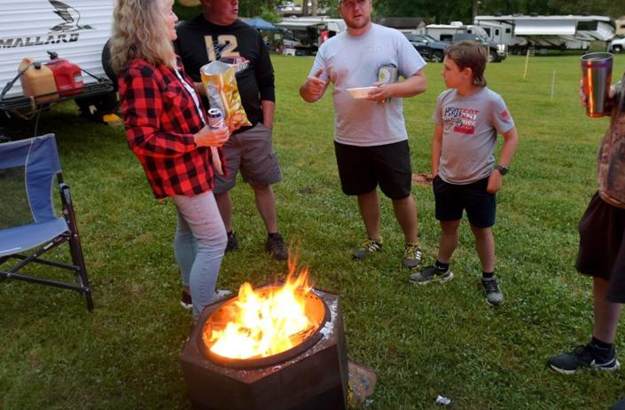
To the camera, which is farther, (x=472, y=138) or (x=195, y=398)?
(x=472, y=138)

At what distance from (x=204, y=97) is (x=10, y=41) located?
13.9ft

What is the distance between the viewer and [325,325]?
7.11 feet

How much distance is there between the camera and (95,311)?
3.44 m

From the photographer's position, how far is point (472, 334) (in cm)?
298

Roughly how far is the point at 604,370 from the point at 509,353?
48cm

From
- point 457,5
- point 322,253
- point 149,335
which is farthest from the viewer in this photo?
point 457,5

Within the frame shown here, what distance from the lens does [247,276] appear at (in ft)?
12.3

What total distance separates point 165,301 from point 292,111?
6.99 meters

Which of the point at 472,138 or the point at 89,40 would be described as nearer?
the point at 472,138

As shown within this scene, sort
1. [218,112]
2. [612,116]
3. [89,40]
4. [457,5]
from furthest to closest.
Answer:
[457,5] → [89,40] → [218,112] → [612,116]

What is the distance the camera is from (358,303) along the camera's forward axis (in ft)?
11.0

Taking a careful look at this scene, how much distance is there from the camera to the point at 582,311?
3136 millimetres

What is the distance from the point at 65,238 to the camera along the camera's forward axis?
11.0 ft

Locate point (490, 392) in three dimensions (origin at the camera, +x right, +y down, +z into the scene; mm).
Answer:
(880, 918, 2536)

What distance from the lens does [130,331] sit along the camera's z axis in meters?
3.21

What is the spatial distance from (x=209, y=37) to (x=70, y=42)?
4.07 meters

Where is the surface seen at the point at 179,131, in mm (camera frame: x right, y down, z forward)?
(-648, -366, 2634)

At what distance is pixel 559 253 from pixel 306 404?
8.68 feet

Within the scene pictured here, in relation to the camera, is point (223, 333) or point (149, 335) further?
point (149, 335)

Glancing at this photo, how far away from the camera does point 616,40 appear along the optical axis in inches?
1183

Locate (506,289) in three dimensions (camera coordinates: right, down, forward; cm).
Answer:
(130, 56, 340)

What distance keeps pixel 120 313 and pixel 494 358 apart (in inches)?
89.1
